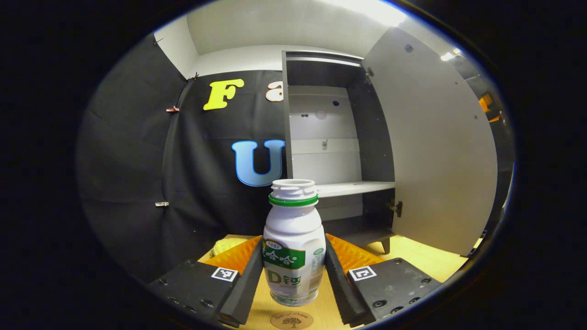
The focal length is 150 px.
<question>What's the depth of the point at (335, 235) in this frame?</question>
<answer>45.9 cm.</answer>
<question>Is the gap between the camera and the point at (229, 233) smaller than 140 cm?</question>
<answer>Yep.</answer>
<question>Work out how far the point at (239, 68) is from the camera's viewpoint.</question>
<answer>93.2 cm.</answer>
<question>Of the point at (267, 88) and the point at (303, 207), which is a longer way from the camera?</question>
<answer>The point at (267, 88).</answer>
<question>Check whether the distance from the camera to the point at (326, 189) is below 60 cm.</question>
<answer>Yep.</answer>
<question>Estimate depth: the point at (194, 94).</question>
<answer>81.6 cm.</answer>
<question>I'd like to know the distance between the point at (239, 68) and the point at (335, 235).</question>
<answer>146.8 cm.</answer>
